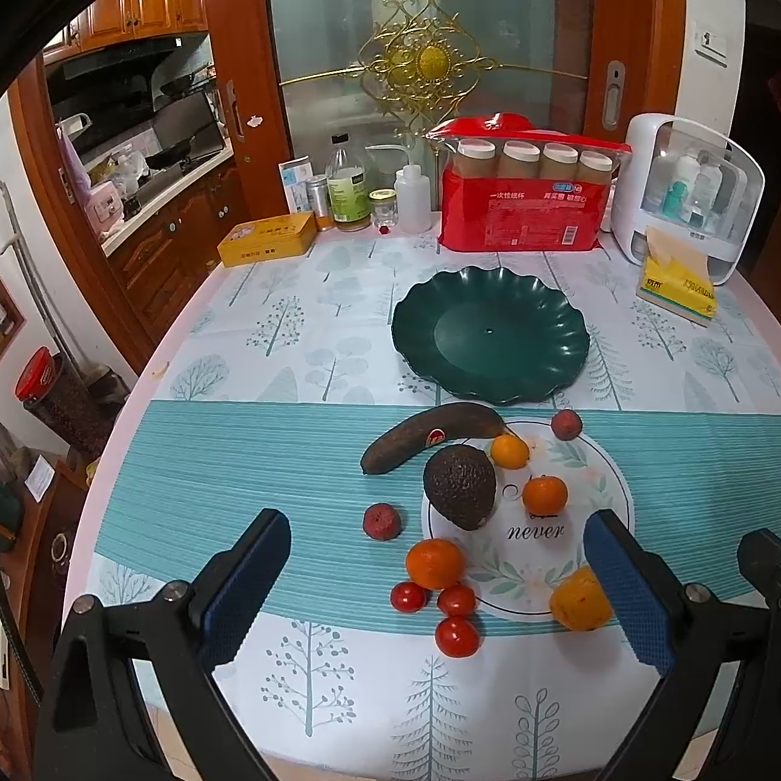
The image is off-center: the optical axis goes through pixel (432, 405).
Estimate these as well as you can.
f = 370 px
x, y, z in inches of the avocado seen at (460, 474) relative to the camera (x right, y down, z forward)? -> 0.8, 2.0, 11.4
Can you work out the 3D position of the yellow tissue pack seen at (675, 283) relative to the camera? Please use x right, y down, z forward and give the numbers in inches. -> 14.8, -7.8, 18.3
